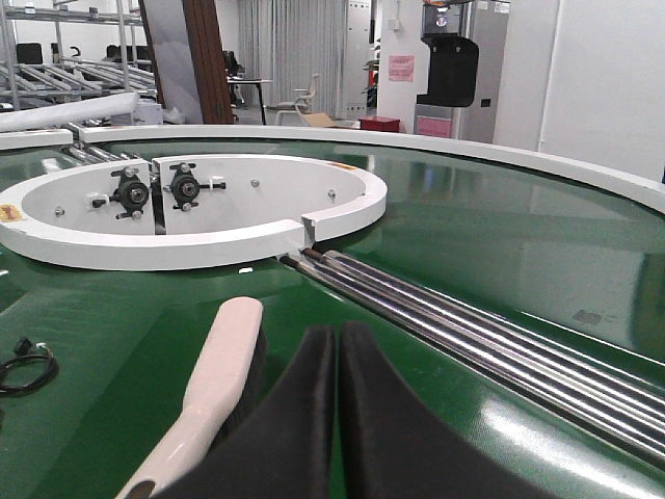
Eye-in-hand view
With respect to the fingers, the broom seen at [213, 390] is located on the left.
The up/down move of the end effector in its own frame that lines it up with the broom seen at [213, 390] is 0.137 meters down.
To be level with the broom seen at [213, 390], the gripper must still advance 0.164 meters.
